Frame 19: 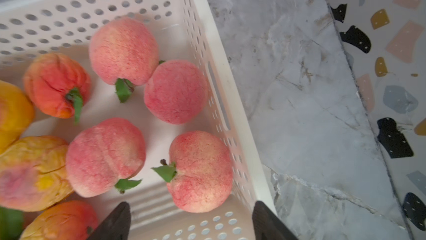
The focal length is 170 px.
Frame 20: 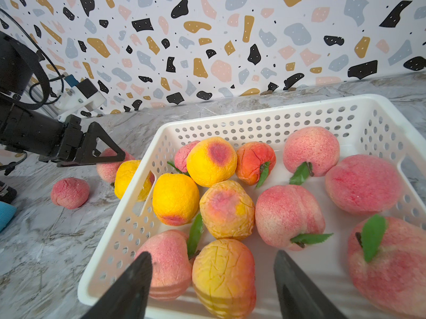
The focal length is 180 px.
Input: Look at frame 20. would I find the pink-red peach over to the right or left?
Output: Right.
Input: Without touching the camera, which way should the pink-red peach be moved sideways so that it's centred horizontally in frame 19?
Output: Right.
